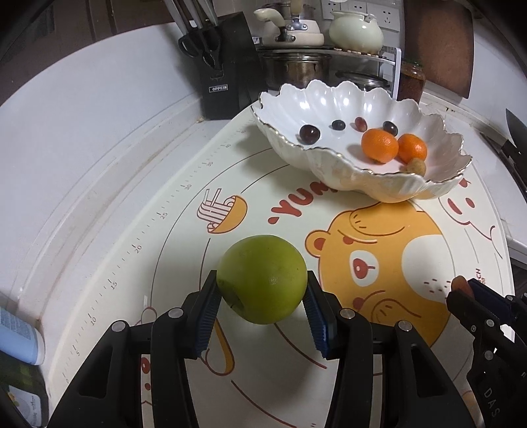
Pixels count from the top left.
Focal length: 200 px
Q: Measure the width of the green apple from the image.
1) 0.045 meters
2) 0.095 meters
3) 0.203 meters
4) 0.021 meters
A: 1) 0.045 meters
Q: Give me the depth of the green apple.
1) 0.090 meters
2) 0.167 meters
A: 1) 0.090 meters
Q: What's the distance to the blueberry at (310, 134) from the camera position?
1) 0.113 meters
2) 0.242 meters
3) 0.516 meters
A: 2) 0.242 meters
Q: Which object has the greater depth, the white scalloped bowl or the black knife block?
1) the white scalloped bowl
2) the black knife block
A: 2) the black knife block
